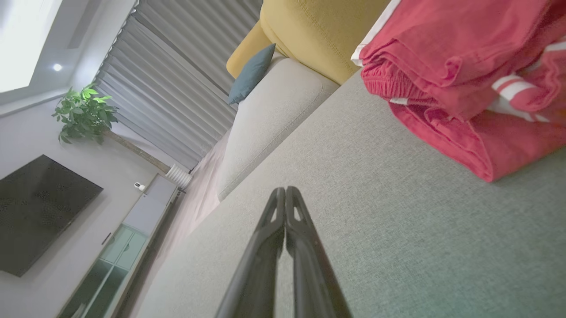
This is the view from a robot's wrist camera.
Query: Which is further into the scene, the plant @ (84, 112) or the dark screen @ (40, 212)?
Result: The plant.
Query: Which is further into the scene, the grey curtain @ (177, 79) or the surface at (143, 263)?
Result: The grey curtain @ (177, 79).
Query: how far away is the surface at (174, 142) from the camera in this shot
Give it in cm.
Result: 404.4 centimeters.
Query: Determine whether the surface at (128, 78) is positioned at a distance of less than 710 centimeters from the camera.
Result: Yep.
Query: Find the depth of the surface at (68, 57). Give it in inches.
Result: 113.8 inches.
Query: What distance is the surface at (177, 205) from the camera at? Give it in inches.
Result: 127.2 inches.
